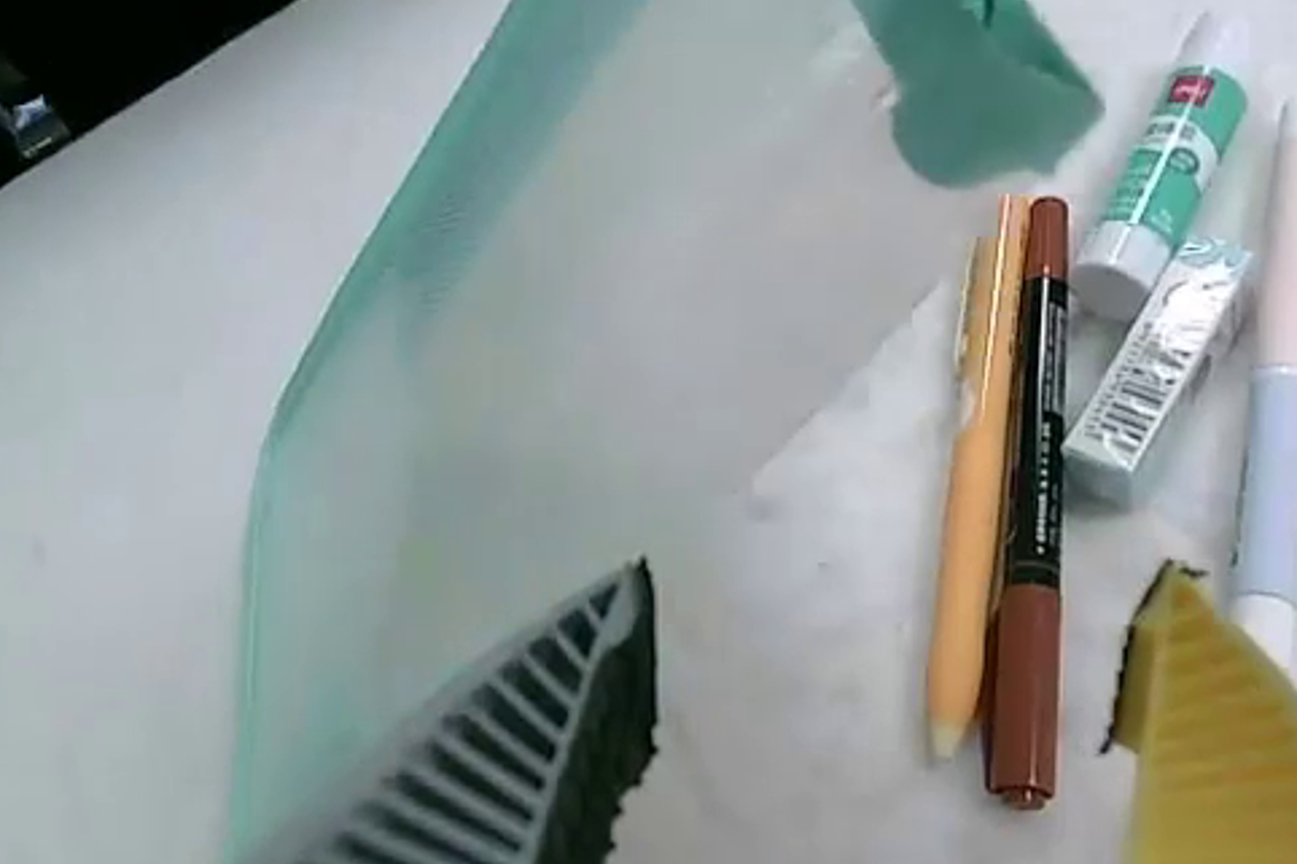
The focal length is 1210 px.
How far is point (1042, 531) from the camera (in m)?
0.235
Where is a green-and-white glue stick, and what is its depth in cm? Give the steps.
Position in the image: (1136, 235)
Edge pixels: (1130, 150), (1205, 188)
Size in pixels = sqrt((1205 - 1130)**2 + (188 - 150)**2) = 84 px
Actual size ~ 1.9 cm
Distance from the camera = focal length * actual size / size in pixels = 1210 * 1.9 / 84 = 27.4 cm
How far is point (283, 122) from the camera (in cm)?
43.1
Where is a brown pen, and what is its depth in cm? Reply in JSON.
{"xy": [1029, 612], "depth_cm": 22.7}
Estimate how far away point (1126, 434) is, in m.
0.245
